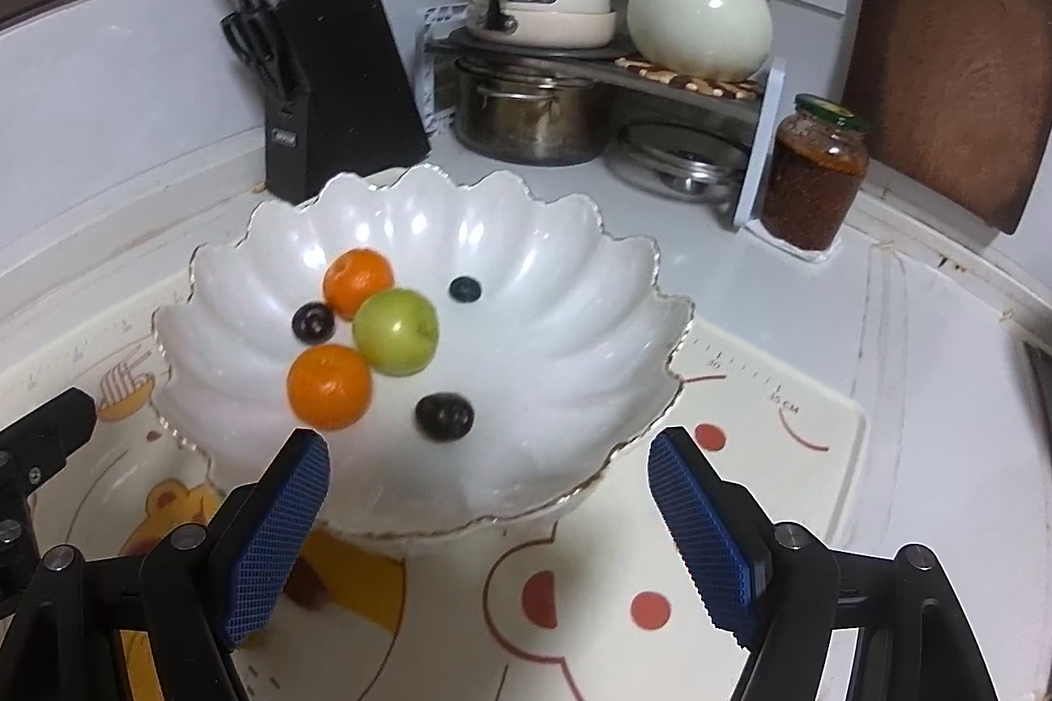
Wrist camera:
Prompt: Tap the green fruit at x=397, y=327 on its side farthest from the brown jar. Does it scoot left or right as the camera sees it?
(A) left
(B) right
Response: B

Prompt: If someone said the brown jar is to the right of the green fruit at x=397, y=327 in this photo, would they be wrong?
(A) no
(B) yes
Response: A

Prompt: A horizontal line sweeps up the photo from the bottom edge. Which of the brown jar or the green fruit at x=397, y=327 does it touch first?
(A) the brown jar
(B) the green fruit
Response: B

